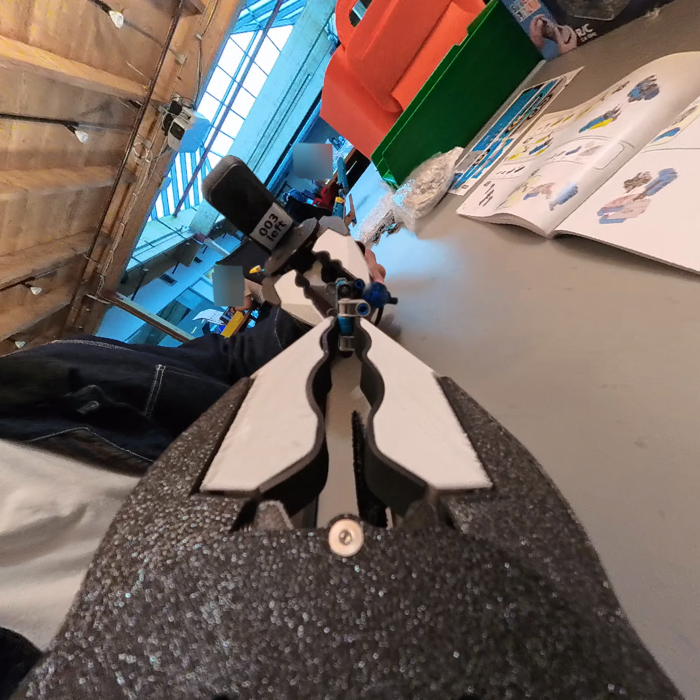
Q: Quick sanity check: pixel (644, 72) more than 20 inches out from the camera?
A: Nope
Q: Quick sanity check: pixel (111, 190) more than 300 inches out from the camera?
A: Nope
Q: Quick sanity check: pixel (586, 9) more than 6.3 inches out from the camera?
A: Yep
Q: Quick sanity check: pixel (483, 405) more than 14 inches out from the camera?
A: Nope
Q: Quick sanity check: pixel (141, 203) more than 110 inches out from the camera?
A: Yep
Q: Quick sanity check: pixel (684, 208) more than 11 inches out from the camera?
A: Nope
